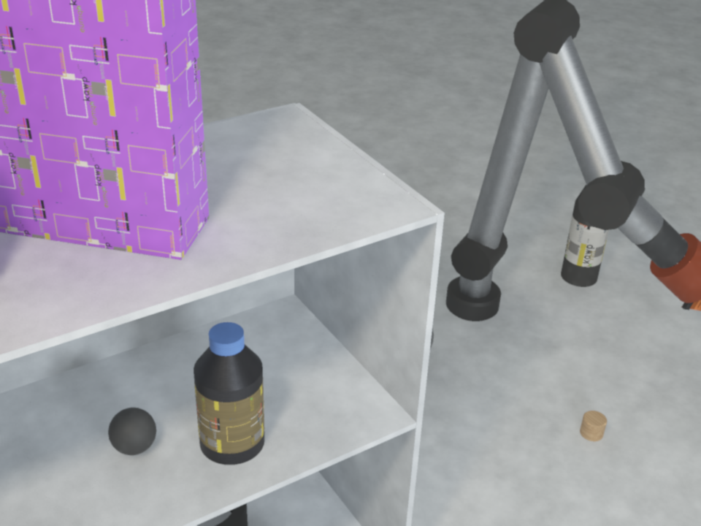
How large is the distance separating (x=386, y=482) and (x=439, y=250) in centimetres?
32.1

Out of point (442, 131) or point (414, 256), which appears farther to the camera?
point (442, 131)

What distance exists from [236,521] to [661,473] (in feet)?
1.775

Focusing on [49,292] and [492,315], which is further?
[492,315]

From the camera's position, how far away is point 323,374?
3.085 feet

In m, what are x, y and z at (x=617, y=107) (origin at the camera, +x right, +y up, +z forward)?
(0.602, 0.351, 2.077)

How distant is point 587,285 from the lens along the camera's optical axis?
149.6 cm

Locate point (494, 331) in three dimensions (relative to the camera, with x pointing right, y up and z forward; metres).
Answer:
(0.218, -0.103, 1.395)

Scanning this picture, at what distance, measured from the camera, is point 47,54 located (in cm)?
61.5

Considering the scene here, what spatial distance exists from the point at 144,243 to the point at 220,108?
4.463ft

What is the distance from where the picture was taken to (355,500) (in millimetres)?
1069

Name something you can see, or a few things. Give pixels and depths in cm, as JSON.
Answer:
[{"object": "cylinder", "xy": [593, 426], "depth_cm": 119.5}]

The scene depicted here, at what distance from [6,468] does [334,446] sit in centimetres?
29.5

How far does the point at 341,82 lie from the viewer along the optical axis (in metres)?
2.139

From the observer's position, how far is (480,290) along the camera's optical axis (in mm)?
1397

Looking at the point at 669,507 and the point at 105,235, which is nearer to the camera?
the point at 105,235

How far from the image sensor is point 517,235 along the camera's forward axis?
1.619 metres

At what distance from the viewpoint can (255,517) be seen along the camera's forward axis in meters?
1.080
